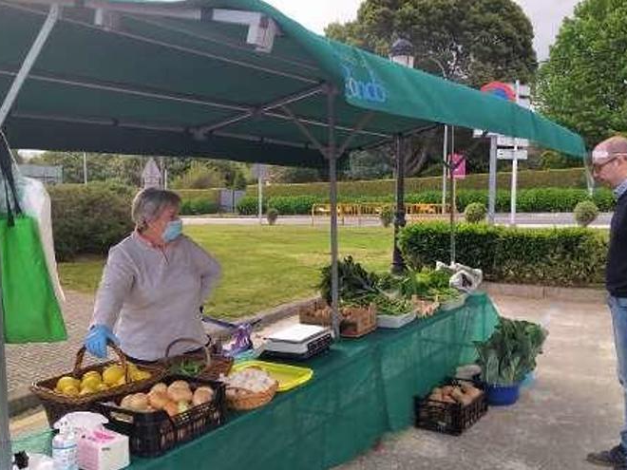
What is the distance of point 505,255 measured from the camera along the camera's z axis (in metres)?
10.5

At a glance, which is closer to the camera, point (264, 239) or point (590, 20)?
point (264, 239)

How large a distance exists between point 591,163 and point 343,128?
2.34 m

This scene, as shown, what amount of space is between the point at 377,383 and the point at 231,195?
1833 inches

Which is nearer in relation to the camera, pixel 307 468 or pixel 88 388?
pixel 88 388

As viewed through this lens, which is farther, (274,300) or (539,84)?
(539,84)

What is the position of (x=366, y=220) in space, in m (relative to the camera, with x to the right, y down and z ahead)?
(2.65, -0.71, 32.57)

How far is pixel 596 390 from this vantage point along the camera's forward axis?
18.5ft

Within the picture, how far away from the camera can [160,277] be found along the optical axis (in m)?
3.49

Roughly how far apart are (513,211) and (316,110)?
36.0ft

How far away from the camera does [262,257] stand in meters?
16.4

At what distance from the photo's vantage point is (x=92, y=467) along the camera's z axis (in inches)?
95.8

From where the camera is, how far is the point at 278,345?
3980 mm

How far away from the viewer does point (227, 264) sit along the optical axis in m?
15.0

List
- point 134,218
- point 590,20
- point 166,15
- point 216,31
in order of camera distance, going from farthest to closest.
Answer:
point 590,20 > point 134,218 > point 216,31 > point 166,15

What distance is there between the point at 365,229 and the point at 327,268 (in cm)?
2158

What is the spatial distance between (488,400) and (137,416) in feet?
11.4

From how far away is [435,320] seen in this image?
522cm

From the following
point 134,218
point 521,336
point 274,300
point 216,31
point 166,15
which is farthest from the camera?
point 274,300

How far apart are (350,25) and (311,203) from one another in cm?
1353

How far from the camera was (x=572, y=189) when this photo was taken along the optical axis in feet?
105

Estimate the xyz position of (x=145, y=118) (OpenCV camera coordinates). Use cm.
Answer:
(-123, -86, 487)

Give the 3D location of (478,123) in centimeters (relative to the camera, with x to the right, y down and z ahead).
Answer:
(106, -71, 414)
